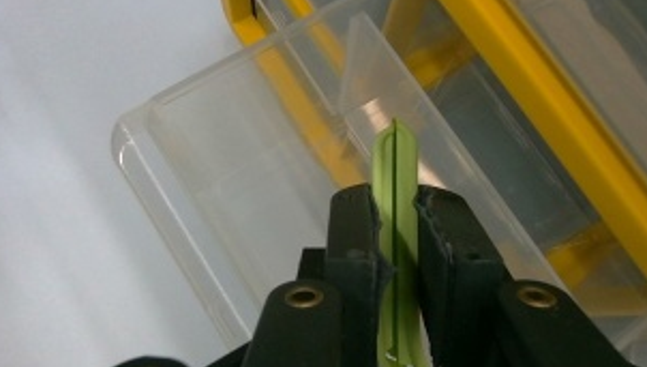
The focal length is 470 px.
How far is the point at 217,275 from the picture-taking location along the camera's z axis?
0.376ft

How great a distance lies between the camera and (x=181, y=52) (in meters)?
0.349

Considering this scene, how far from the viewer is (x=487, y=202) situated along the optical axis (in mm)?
129

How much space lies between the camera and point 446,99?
229mm

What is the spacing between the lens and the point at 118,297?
0.978 feet

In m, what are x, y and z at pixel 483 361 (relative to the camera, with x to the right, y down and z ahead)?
(0.027, 0.030, 0.075)

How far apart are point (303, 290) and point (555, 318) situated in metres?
0.037

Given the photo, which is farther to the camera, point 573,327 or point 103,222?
point 103,222

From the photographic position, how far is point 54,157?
321 mm

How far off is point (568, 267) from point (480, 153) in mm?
65

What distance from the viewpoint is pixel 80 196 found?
31.5cm

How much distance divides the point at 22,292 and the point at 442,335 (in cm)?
30.3

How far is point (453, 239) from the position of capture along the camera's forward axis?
0.079m

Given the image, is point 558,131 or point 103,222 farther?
point 103,222

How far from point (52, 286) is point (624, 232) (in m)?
0.311

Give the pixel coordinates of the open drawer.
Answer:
(223, 187)

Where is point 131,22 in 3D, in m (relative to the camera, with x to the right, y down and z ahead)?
(-0.140, -0.118, 0.353)
